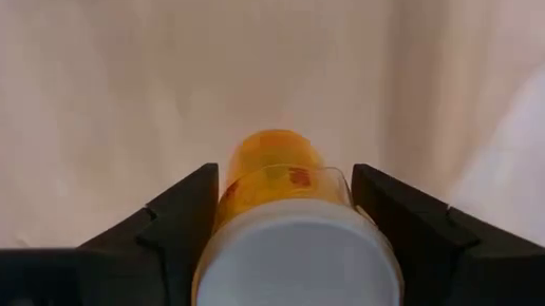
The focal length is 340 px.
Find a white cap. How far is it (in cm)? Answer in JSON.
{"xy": [298, 253], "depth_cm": 7.1}
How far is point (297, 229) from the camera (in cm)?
7.0
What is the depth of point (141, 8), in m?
0.141
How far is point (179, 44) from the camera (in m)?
0.149
